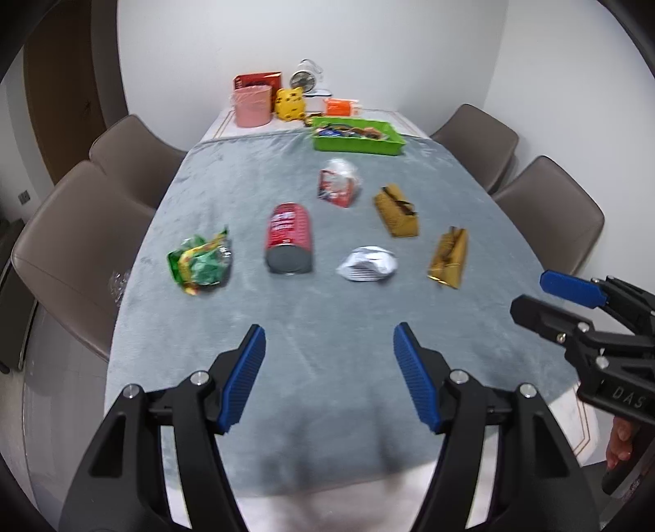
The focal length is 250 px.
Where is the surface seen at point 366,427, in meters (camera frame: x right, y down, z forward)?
(0.040, 0.175, 0.232)

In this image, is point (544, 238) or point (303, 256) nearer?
point (303, 256)

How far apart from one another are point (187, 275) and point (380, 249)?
0.267m

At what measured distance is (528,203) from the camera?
28.69 inches

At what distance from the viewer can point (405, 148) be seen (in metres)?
0.662

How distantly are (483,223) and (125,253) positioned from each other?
0.916 metres

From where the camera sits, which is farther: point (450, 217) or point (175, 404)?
point (450, 217)

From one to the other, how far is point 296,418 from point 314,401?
28 millimetres

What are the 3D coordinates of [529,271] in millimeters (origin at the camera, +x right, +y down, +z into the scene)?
(406, 12, 392)

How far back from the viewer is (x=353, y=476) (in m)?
0.194

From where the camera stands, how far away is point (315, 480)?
0.621 ft

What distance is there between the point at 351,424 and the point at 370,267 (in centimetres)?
20.3

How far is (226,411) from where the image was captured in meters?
0.063

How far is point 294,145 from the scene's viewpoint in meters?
0.615

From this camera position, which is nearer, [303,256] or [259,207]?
[303,256]

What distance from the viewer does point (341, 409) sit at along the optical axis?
0.244 m

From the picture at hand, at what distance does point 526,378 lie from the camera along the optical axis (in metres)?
0.259
